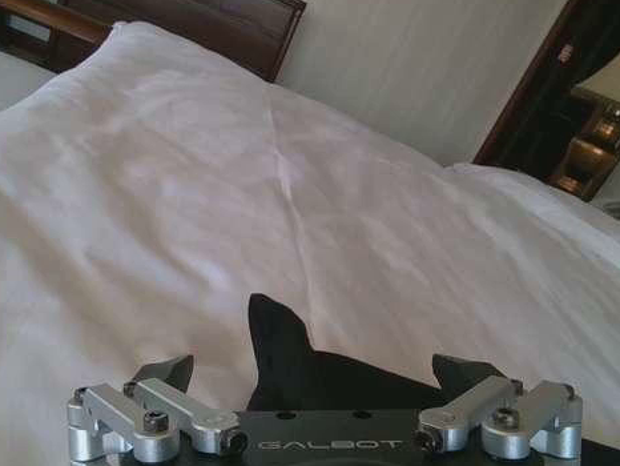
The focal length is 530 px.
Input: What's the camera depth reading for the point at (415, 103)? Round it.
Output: 353 centimeters
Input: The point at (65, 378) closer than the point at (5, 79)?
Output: Yes
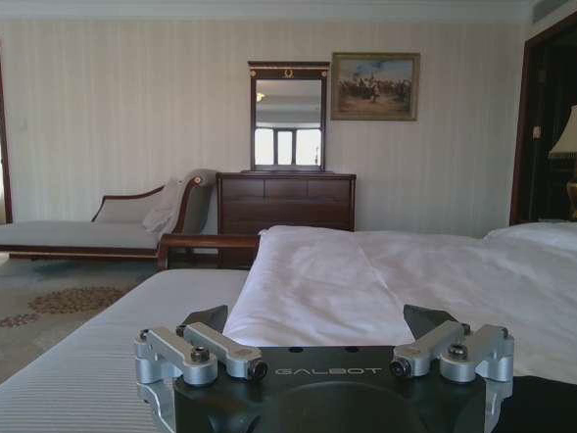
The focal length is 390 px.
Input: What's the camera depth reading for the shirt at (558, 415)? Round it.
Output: 38 centimeters
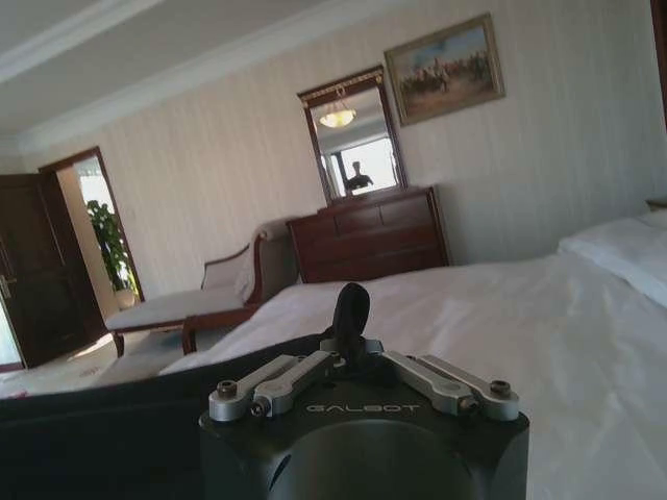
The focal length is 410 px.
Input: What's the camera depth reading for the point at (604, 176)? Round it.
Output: 291 centimeters
